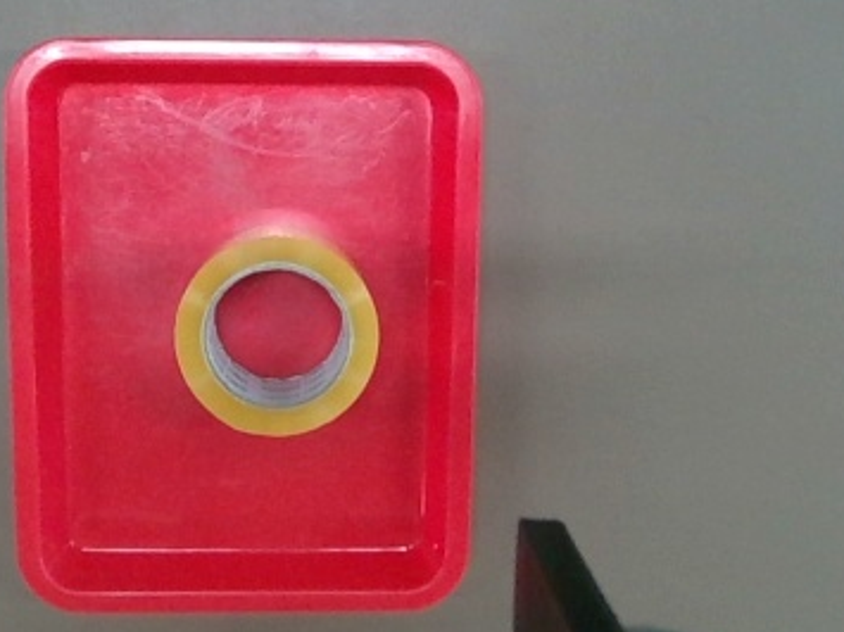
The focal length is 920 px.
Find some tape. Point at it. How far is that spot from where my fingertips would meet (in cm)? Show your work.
Where the fingertips would meet: pixel (254, 540), depth ≈ 16.4 cm
Tape: pixel (265, 405), depth ≈ 50.8 cm
Forward = object depth - fingertip depth = 50.8 - 16.4 = 34.4 cm
Right of the fingertips ≈ -1.7 cm
Down from the fingertips ≈ 5.0 cm
Total distance = sqrt(forward^2 + right^2 + down^2) = sqrt(34.4^2 + (-1.7)^2 + 5.0^2) = 34.8 cm
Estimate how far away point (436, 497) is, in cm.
55.8
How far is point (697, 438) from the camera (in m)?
0.568
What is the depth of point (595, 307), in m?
0.558
